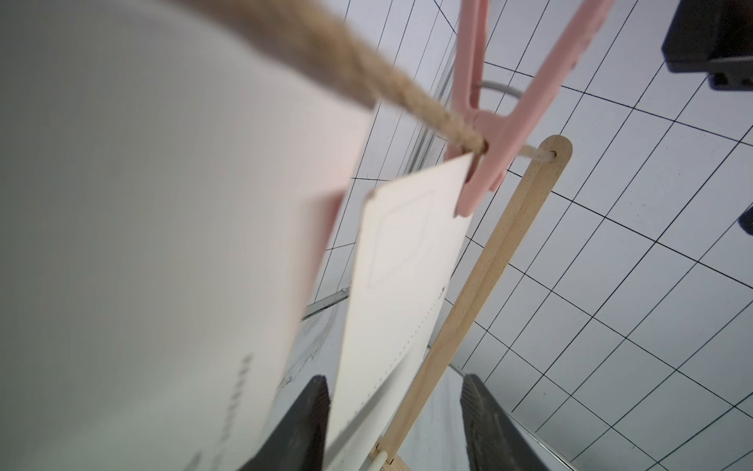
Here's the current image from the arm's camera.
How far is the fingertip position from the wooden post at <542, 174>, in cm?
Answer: 21.6
